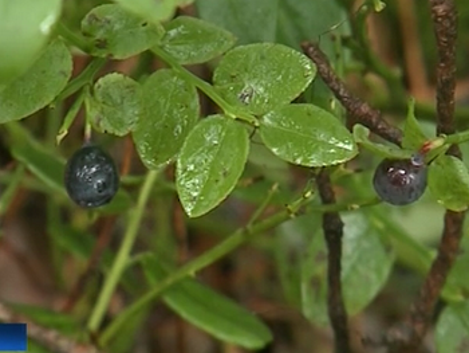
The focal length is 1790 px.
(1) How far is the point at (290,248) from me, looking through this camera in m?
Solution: About 0.325 m.
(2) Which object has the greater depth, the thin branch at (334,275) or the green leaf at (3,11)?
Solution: The thin branch.
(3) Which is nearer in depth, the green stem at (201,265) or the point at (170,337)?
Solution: The green stem at (201,265).
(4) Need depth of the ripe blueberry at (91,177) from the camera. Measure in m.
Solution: About 0.246 m.
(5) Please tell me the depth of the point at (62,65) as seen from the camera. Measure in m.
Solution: About 0.227 m.
